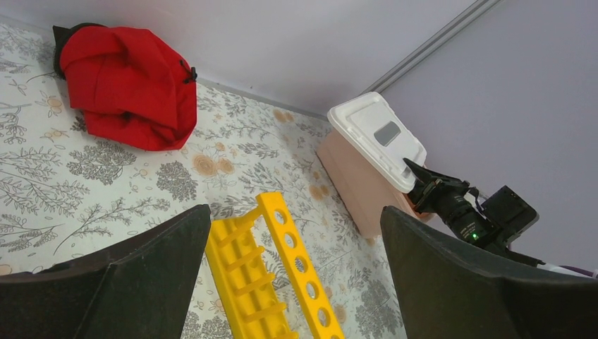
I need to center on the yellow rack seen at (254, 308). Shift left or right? Left.
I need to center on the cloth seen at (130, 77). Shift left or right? Left.
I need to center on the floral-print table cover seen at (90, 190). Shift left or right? Left.
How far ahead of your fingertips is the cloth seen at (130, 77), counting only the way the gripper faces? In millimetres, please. 247 millimetres.
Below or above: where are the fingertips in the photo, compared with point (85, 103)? Below.
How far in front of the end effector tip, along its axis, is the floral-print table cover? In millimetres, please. 111 millimetres.
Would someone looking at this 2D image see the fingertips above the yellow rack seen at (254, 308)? Yes.
